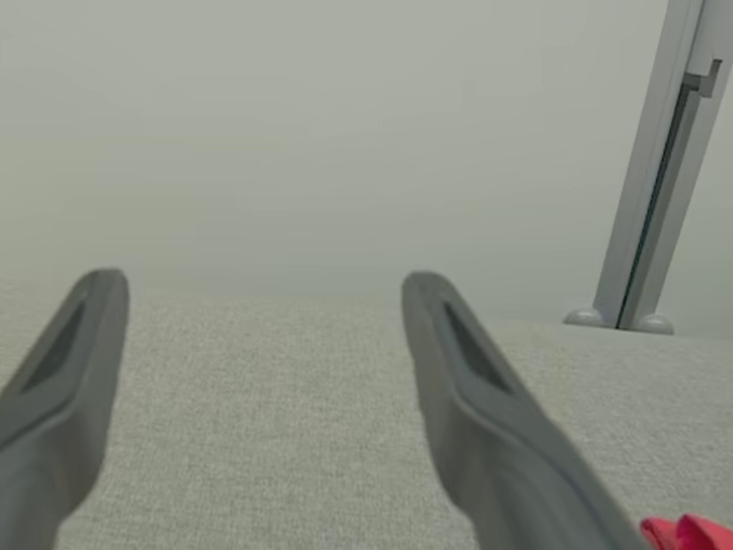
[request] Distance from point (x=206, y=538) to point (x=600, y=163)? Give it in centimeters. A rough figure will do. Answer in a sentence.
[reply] The distance is about 59cm.
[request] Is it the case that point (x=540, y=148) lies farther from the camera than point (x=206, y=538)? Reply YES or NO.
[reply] YES
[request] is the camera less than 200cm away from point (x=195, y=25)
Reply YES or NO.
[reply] YES
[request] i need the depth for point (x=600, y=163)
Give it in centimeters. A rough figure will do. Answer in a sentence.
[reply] It's roughly 75cm from the lens.
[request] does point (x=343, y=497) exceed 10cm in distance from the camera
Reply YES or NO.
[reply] YES
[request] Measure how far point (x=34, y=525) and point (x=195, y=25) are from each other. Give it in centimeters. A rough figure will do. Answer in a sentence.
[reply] That's roughly 70cm.
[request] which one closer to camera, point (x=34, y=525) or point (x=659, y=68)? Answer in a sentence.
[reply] Point (x=34, y=525) is closer.
